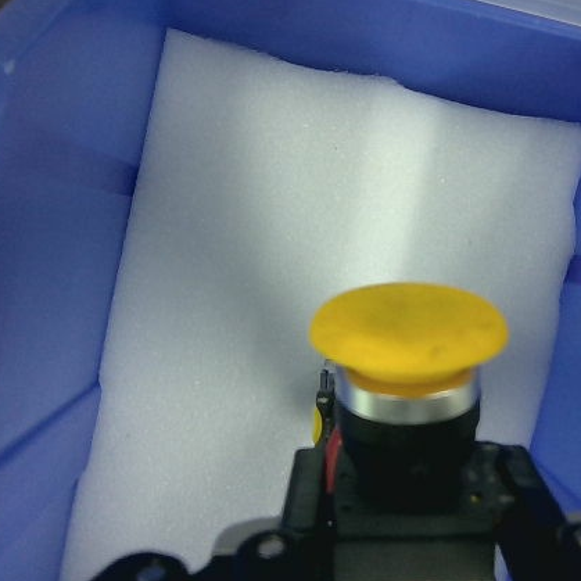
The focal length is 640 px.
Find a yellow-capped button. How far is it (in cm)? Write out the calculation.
Location: (397, 334)
Edge pixels: (309, 334), (508, 334)
Size in pixels = 508 − 309 = 199 px
True size ≈ 4.4 cm
Distance = focal length × true size / size in pixels = 640 × 4.4 / 199 = 14.2 cm
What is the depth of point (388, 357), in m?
0.134
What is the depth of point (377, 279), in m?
0.252
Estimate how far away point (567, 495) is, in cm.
22.9
